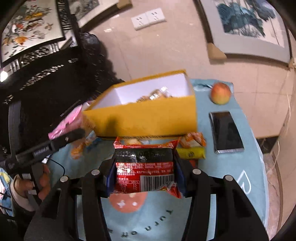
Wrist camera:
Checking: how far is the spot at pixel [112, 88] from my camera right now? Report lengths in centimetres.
47.9 cm
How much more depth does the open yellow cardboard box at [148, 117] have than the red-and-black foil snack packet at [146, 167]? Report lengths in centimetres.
17.2 cm
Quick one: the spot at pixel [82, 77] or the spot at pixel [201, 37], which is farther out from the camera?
The spot at pixel [82, 77]
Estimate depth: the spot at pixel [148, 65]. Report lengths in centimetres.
58.3 cm
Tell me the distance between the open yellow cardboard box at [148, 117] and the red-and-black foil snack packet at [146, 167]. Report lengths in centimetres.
17.9 cm
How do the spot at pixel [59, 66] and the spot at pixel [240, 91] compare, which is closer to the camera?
The spot at pixel [59, 66]
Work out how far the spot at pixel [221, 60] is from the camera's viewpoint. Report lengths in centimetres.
43.1 cm
